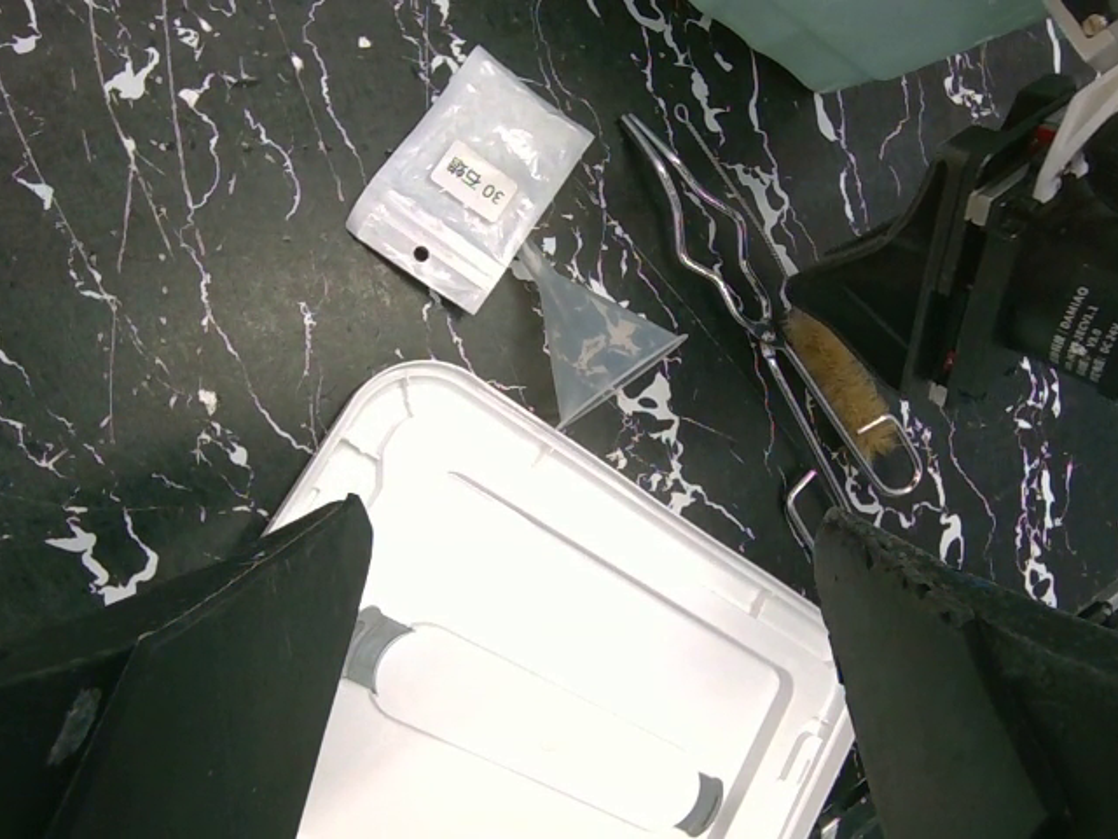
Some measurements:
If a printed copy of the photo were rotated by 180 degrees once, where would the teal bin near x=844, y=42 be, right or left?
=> Left
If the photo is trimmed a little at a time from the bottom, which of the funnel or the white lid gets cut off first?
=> The white lid
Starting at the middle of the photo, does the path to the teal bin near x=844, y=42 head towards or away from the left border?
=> Away from
